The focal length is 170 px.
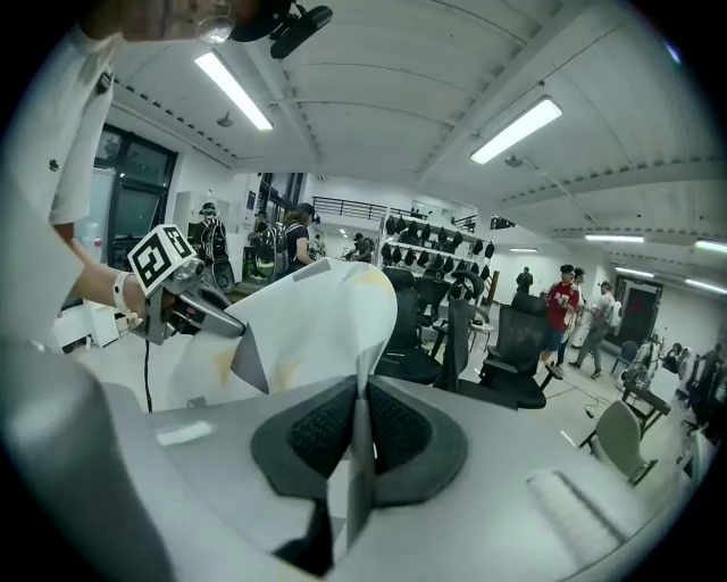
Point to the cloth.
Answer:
[331, 319]

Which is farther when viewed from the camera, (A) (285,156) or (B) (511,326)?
(A) (285,156)

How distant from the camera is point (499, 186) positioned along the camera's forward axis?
2415 mm

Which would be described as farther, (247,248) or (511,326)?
(247,248)

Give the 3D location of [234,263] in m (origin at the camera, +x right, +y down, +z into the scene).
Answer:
(-2.604, -0.527, 2.915)

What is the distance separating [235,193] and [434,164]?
4.016m

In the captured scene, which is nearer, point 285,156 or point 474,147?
point 474,147

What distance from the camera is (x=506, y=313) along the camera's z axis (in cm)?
133.0

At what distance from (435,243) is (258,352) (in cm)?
300.7

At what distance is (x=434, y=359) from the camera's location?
4.235ft

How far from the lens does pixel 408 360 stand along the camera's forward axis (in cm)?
126.0

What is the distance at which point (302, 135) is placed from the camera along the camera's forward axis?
183.4cm

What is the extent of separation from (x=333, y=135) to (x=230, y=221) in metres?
2.613

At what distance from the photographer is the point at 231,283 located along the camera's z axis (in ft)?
7.320

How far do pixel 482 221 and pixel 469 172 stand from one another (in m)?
1.193

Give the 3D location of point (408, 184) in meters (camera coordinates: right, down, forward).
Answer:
(0.828, -2.007, 2.926)

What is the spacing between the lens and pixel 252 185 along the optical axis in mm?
3439

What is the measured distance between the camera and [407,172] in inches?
111.96
